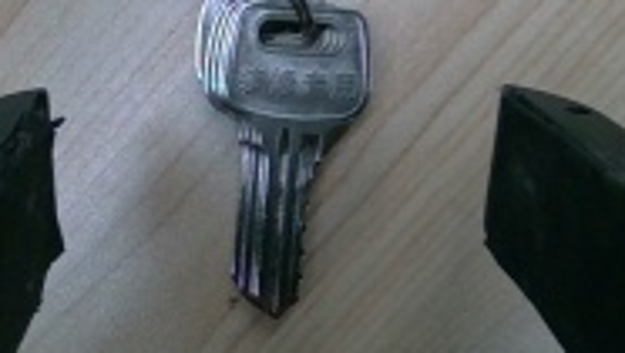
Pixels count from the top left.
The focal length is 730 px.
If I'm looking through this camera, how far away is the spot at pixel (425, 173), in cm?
13.4 cm
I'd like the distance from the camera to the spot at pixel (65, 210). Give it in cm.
13.3 cm
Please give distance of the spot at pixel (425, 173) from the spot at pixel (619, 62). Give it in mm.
38 mm
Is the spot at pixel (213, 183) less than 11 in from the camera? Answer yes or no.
Yes
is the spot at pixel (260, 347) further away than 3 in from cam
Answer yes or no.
Yes
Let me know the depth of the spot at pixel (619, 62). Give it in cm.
13.3 cm
